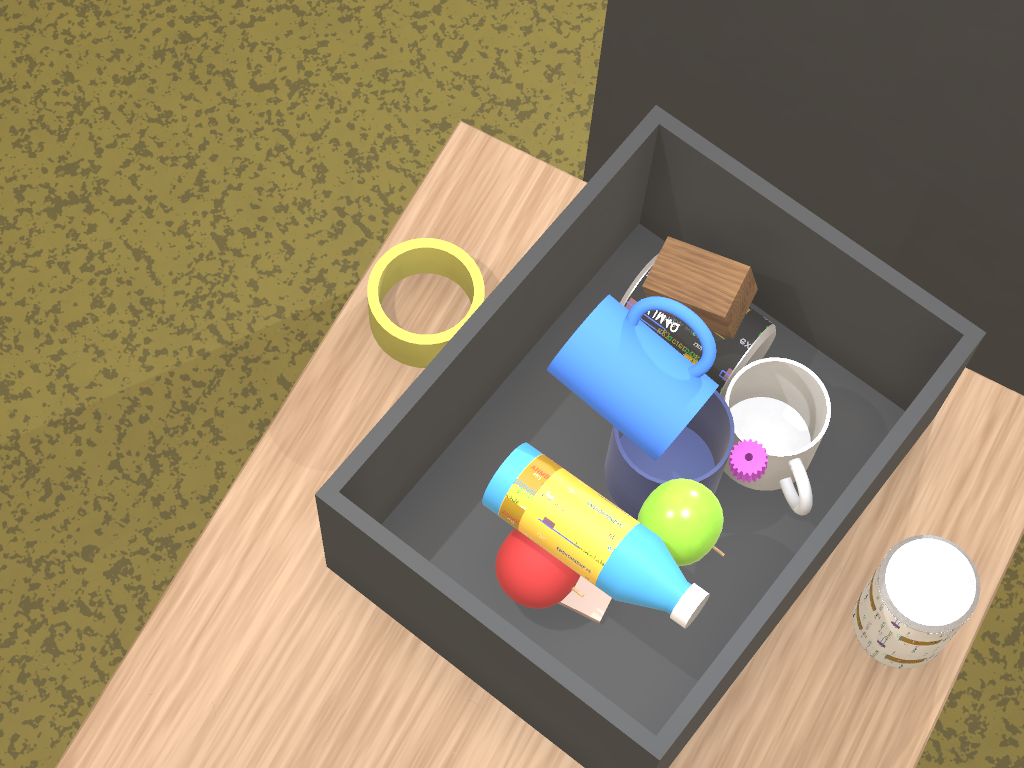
Please determine how far apart the gear @ (748, 460) and the mug @ (637, 371) are. Answer: 0.13 m or so.
Depth to the spot at pixel (421, 551), please. Answer: The depth is 1.62 m.
Find the distance between the block @ (703, 284) and the camera. Answer: It's 1.58 m away.
